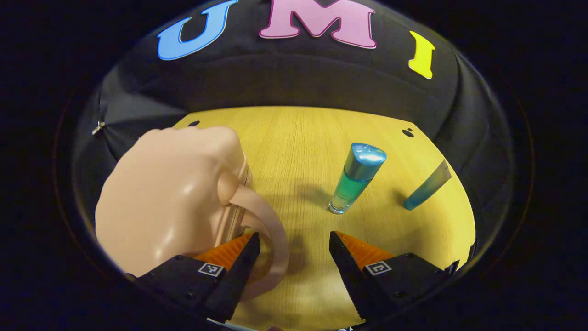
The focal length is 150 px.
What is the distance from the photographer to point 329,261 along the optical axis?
0.18m

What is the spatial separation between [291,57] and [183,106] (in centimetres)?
52.8

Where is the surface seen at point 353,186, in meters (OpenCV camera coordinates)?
(0.067, 0.025, 0.171)

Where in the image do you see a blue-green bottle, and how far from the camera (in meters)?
(354, 179), 0.159 meters

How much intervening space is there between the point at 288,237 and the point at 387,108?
0.62 m

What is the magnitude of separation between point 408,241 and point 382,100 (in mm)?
550

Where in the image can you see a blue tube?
(427, 185)

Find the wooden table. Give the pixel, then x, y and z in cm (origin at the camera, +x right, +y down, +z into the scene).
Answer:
[298,138], at (0.4, -9.1, 38.4)

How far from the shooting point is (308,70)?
1.263 feet

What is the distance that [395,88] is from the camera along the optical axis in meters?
0.40

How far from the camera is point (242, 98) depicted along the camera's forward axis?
480 mm

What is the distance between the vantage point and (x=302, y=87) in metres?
0.45

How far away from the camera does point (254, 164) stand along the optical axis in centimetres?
31.4

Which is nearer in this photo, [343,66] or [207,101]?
[343,66]

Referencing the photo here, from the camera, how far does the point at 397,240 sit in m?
0.19

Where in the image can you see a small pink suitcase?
(170,197)

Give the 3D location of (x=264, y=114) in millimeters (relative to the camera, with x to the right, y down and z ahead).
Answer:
(-114, -217, 483)

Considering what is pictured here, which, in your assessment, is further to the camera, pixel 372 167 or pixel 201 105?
pixel 201 105

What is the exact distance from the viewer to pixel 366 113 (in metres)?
0.53

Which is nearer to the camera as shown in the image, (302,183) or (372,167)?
(372,167)

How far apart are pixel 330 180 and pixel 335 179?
0.043ft
